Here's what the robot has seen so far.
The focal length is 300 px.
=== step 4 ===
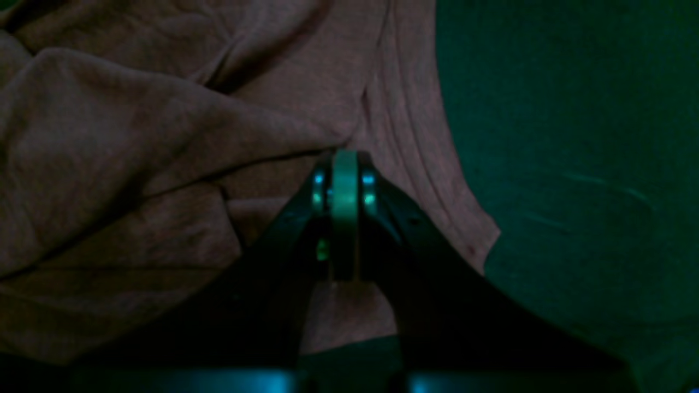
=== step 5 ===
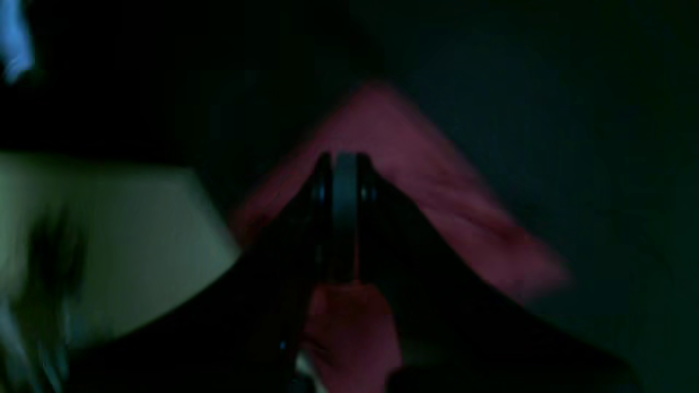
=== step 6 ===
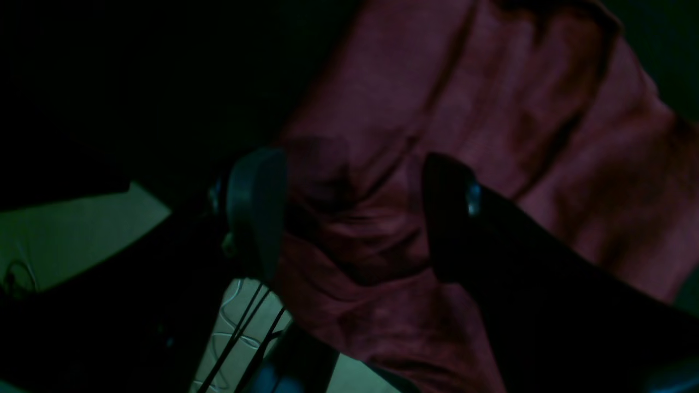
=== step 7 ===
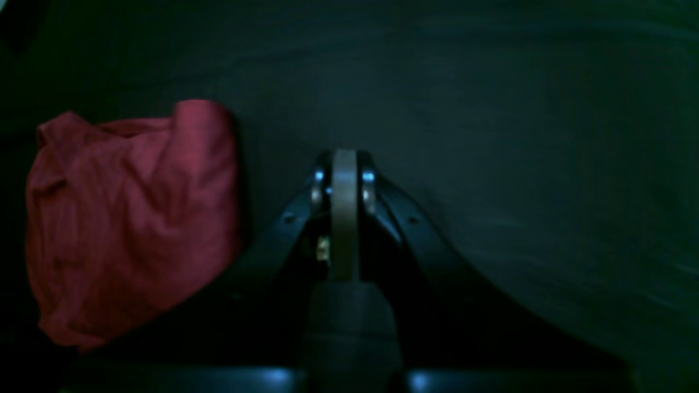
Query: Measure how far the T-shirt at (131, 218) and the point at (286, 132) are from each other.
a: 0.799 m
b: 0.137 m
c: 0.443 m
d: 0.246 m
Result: b
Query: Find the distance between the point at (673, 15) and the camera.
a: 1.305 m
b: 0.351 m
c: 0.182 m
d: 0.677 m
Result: c
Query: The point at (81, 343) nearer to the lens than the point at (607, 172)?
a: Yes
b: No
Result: b
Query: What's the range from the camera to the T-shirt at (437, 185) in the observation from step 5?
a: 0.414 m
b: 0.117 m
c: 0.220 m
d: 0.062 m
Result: c
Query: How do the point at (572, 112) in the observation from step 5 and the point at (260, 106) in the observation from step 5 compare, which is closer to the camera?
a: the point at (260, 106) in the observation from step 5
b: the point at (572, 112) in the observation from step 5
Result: b
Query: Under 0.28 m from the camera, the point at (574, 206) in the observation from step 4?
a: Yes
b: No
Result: a
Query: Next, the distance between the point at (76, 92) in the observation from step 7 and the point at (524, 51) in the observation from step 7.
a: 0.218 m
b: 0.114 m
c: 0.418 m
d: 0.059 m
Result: c
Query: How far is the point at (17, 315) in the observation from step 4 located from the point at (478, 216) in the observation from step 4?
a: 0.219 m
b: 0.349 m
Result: a
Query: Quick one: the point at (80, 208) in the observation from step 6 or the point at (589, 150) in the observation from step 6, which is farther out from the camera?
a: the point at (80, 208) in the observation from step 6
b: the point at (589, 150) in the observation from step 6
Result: a
